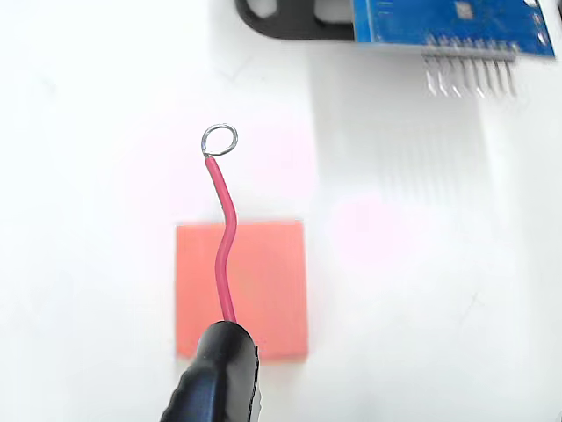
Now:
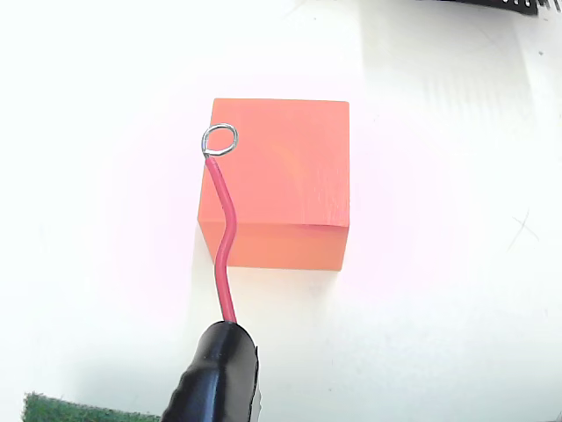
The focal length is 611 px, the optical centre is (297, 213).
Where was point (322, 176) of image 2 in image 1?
[284, 302]
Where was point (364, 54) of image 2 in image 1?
[321, 122]
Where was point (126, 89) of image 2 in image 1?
[91, 174]
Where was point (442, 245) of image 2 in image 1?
[399, 323]
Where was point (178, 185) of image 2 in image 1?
[152, 277]
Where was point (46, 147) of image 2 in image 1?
[23, 239]
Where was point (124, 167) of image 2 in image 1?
[100, 260]
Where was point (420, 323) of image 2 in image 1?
[380, 396]
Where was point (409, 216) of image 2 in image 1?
[368, 297]
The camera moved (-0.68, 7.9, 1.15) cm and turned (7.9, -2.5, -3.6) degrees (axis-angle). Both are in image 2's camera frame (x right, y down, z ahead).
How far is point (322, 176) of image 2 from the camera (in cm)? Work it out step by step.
Match in image 1: (284, 302)
Lens distortion: small
Corrected for the turn = (284, 302) rotated by (-7.9, 2.5, 3.6) degrees = (302, 390)
Parallax in y = 390 − 176 = 214 px
Pixels from centre = 390 − 213 = 177 px
Depth = (focal length × move down − pixels from centre × move ahead) / parallax = (611 × 7.9 − 177 × 1.15) / 214 = (4826.9 − 203.55) / 214 = 4623.35 / 214 = 21.6 cm
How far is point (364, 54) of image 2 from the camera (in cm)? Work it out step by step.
Match in image 1: (321, 122)
Lens distortion: too large to triangulate
Estimated depth ≈ 30.1 cm
